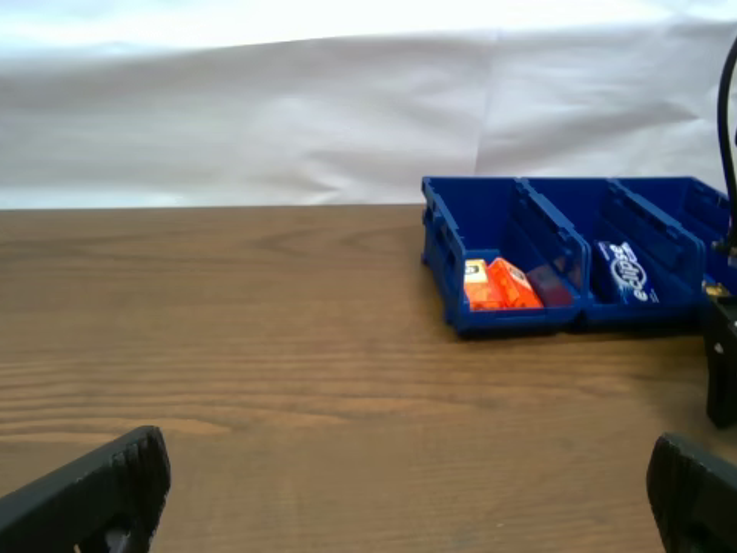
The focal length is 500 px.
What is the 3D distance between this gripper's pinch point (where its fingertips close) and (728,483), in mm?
54

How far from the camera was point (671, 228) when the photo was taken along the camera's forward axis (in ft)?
1.32

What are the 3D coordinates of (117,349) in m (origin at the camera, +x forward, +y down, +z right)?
(0.386, 0.055, -0.189)

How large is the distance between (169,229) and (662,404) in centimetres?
49.7

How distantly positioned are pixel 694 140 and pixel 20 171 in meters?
0.81

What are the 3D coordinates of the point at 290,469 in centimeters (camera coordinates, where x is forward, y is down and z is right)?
(29.4, 11.3, -4.5)

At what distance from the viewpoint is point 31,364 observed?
371 millimetres

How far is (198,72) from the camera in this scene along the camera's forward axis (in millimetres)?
527

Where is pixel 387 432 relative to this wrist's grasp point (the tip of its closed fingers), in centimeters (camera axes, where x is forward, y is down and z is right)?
(22.2, 6.4, 0.7)

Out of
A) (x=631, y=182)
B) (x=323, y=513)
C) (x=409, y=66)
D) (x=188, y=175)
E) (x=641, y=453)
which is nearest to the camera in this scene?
(x=323, y=513)

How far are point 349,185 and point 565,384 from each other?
0.35 meters

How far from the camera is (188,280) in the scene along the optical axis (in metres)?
0.47

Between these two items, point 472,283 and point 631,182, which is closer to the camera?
point 472,283

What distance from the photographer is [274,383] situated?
0.36 metres

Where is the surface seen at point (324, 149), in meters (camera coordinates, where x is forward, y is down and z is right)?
(0.577, -0.146, -0.049)

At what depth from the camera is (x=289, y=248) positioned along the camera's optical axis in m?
0.53

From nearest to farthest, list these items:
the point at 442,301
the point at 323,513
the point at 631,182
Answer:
the point at 323,513
the point at 442,301
the point at 631,182

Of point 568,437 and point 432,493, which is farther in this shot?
point 568,437

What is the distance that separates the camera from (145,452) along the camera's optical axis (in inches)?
3.76

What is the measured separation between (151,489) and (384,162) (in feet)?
1.73

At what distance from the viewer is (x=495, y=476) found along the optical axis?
28.9 centimetres

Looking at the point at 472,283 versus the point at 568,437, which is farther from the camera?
the point at 472,283

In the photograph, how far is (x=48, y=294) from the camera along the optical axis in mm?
447

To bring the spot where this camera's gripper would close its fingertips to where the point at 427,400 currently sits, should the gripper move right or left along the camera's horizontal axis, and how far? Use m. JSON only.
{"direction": "right", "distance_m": 0.035}

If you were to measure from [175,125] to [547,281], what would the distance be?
0.42 meters

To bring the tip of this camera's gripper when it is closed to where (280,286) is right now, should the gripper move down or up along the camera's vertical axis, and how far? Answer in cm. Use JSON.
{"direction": "up", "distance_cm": 2.7}

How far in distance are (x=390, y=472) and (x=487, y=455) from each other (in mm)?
61
